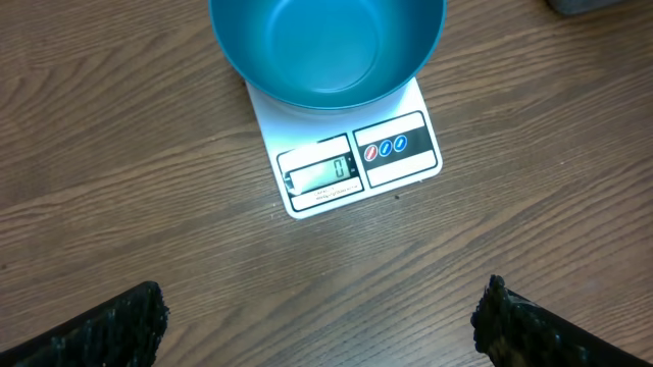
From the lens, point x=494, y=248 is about 316 millimetres away.
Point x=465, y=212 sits 319 millimetres from the camera.
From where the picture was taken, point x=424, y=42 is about 243 millimetres away.
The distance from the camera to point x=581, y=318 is 311 millimetres.
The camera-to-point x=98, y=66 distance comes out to 328 millimetres.
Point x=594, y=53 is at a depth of 338 millimetres.
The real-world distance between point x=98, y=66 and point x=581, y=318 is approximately 530 millimetres.
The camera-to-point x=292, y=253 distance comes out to 312 millimetres.
